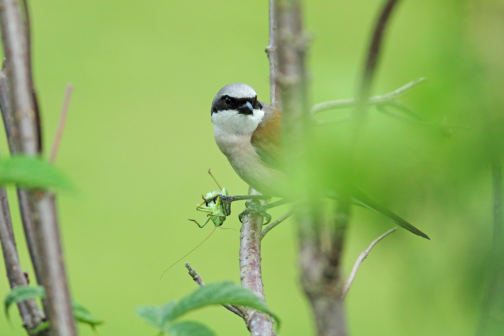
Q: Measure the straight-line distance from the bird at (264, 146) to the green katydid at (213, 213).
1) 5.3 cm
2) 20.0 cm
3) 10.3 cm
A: 1) 5.3 cm
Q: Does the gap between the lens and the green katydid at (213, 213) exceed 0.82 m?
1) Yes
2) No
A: 2) No
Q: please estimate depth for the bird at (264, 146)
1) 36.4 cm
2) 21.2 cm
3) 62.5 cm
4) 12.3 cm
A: 1) 36.4 cm
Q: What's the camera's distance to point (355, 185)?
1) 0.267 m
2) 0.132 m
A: 2) 0.132 m
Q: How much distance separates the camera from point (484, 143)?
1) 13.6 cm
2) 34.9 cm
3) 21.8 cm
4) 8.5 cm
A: 1) 13.6 cm
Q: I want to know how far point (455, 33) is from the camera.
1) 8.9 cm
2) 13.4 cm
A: 2) 13.4 cm
